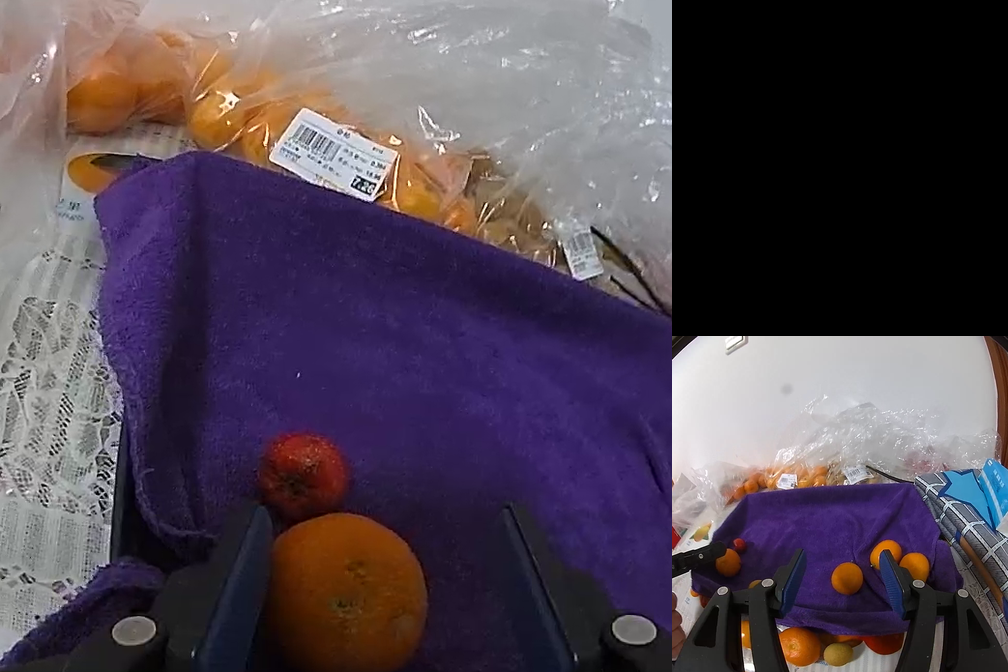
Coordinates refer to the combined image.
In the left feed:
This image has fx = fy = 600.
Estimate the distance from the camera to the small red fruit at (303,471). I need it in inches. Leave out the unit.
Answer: 6.0
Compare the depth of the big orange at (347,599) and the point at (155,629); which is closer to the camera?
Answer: point at (155,629)
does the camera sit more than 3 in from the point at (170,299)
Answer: Yes.
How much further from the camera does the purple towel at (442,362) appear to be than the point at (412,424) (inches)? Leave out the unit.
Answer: 1.3
